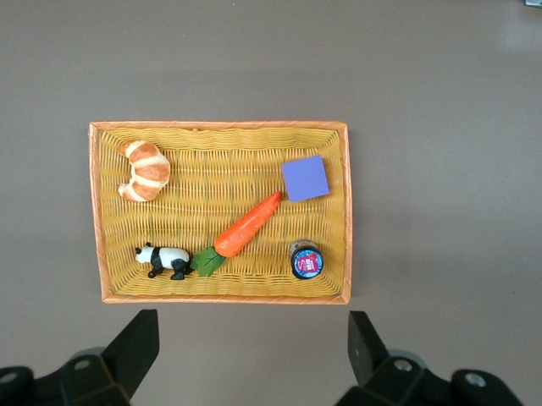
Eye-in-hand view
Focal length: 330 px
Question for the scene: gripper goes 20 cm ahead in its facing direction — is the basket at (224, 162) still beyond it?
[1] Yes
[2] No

[1]

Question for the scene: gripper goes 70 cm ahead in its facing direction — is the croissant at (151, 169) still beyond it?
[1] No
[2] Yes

[1]

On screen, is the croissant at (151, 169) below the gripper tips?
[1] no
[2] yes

[1]

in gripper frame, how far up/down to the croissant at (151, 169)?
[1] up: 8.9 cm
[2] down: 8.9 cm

[1]

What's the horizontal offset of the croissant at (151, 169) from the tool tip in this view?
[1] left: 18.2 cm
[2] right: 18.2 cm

[1]

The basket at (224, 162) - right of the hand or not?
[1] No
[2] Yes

[1]

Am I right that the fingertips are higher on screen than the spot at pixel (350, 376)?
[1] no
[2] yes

[2]

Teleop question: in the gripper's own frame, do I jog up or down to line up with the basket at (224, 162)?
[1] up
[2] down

[1]

